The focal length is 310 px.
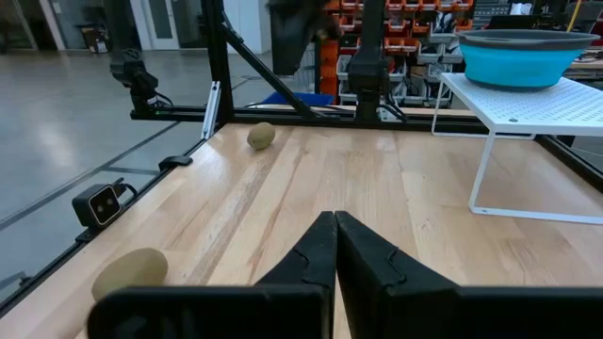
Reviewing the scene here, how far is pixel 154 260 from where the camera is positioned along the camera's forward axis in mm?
322

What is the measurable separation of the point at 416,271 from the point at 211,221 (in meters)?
0.402

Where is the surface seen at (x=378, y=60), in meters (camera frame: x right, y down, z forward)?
(0.164, -0.241, 0.659)

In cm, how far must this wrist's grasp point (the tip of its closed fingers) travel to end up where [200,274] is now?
28.7

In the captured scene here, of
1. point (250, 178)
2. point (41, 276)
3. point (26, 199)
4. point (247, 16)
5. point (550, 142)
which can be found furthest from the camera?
point (247, 16)

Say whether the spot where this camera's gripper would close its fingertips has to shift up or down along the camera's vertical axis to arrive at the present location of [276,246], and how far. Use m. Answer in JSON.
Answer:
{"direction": "down", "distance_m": 0.076}

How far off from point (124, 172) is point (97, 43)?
171.55 inches

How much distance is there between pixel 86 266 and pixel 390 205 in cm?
40.7

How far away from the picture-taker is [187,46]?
5.665 metres

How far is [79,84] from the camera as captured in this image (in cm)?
471.8

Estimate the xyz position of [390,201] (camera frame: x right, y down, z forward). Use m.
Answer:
(0.134, 0.046, 0.464)

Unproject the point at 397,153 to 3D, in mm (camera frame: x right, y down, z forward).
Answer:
(190, -36, 613)

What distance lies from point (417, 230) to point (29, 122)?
4339mm

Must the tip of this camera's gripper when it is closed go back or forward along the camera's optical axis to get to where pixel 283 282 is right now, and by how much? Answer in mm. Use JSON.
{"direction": "back", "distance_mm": 51}

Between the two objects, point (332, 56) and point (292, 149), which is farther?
point (332, 56)

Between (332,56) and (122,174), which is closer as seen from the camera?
(122,174)

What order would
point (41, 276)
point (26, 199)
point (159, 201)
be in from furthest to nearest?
point (26, 199)
point (159, 201)
point (41, 276)

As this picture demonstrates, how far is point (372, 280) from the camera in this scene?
63mm

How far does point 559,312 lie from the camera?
0.113 ft

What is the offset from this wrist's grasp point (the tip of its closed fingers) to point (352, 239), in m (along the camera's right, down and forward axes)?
(0.003, 0.000, -0.028)

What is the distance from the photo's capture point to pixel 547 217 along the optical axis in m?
0.418

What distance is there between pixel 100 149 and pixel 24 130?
1194 mm

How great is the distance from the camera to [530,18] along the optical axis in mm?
1896

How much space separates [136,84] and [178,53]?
18.037 ft

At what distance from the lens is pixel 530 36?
22.33 inches

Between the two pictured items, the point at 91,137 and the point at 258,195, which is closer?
the point at 258,195

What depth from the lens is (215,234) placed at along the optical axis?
16.01 inches
